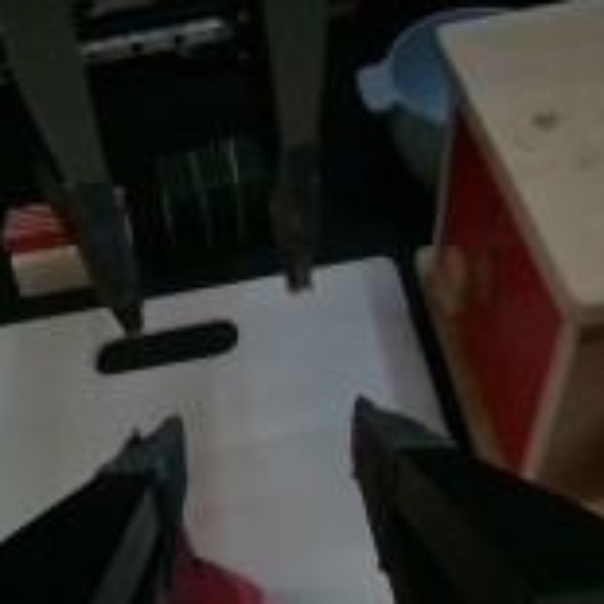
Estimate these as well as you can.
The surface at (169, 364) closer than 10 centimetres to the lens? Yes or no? No.
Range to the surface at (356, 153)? Depth: 47.4 centimetres.
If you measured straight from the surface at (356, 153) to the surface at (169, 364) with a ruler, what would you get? I get 20.4 centimetres.
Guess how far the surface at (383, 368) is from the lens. I'd estimate 33.5 centimetres.
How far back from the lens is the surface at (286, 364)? 34.1 centimetres or so.
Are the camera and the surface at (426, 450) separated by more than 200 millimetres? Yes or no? No.
